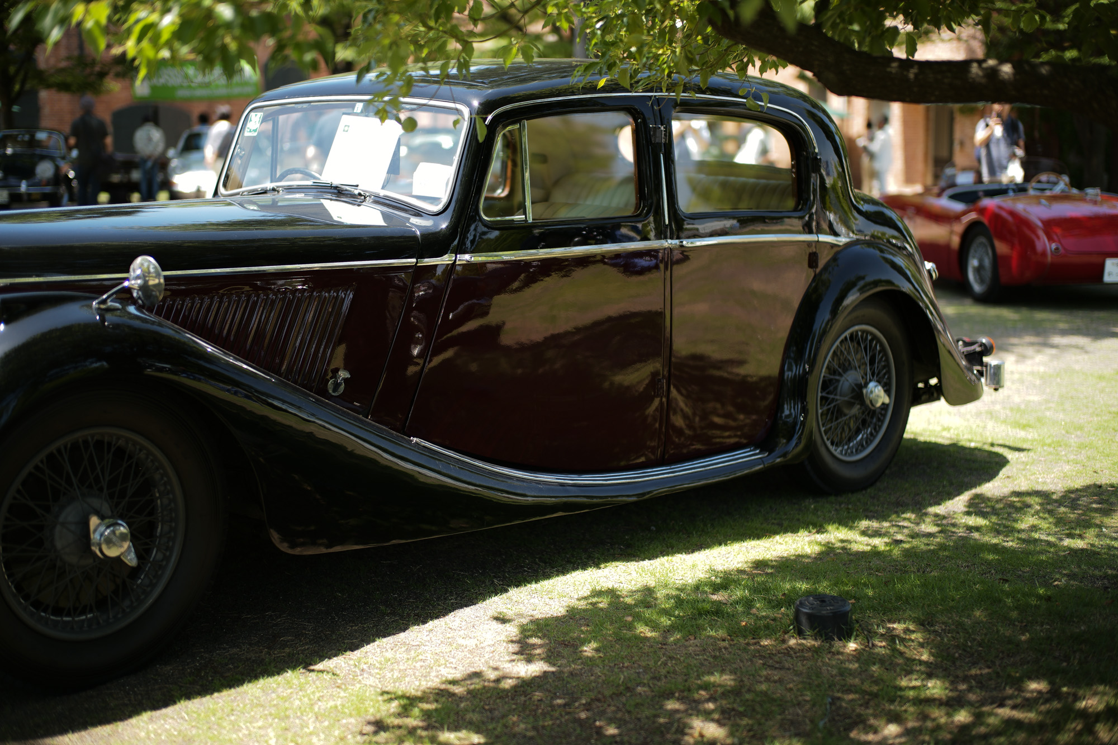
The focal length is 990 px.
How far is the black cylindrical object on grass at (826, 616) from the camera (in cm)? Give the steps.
Endpoints: (794, 615), (850, 615)
Real size ≈ 17.7 cm
Apparent size = 850 − 794 = 56 px
Distance from the camera = focal length × real size ÷ apparent size = 990 × 17.7 ÷ 56 = 312.9 cm
